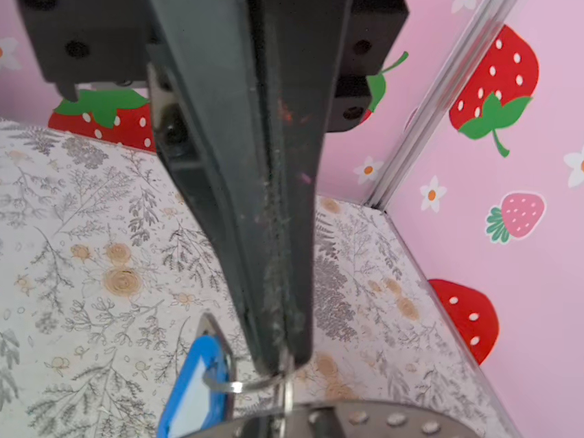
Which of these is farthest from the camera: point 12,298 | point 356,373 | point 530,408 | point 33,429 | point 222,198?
point 530,408

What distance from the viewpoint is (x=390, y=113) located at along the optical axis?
838mm

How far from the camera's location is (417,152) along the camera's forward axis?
2.853ft

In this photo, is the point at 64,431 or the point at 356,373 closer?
the point at 64,431

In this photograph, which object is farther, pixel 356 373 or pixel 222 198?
pixel 356 373

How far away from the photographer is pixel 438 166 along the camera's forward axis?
82.4cm

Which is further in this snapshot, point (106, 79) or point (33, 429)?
point (33, 429)

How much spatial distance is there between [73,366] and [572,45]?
0.717 metres

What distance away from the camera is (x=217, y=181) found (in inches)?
3.68

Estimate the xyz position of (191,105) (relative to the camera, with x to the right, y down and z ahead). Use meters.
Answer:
(-0.020, -0.021, 0.089)

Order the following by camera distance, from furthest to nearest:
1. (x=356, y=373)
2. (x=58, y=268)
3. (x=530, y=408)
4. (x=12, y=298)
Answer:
(x=530, y=408) > (x=356, y=373) > (x=58, y=268) > (x=12, y=298)

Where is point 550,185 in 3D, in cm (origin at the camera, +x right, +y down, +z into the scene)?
(35.8, -4.7, 63.9)

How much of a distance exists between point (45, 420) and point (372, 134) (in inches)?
26.11

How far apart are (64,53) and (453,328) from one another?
27.17 inches

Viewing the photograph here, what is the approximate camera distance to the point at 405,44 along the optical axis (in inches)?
30.00

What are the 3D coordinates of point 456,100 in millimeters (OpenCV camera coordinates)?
(293, -200, 809)

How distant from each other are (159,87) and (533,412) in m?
0.658

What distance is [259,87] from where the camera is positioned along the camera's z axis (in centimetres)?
9.5

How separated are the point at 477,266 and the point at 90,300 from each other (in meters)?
0.551

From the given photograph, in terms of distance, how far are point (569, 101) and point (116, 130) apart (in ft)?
2.202

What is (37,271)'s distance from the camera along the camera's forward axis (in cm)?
46.2

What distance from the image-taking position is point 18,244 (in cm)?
47.5

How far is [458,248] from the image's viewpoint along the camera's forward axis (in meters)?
0.759
